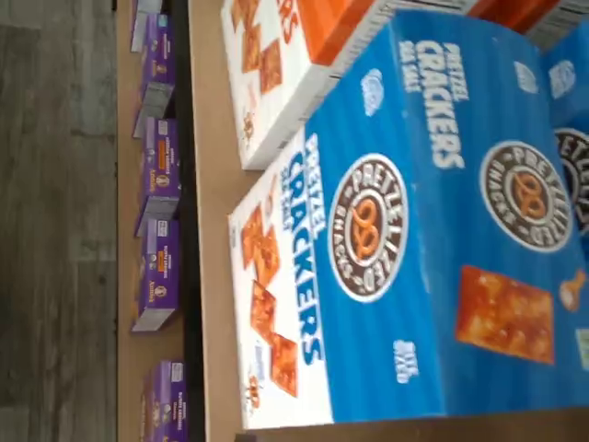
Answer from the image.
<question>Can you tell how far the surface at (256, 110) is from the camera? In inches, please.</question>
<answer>About 14.5 in.</answer>
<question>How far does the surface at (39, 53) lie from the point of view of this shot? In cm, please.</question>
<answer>Roughly 115.0 cm from the viewpoint.</answer>
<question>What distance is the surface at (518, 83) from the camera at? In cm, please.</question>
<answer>Approximately 21.1 cm.</answer>
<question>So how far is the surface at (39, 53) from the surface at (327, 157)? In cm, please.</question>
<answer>I get 111.1 cm.</answer>
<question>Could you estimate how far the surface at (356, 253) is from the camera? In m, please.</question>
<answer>Somewhere near 0.218 m.</answer>
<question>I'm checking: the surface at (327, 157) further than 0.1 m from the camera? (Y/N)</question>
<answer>Y.</answer>
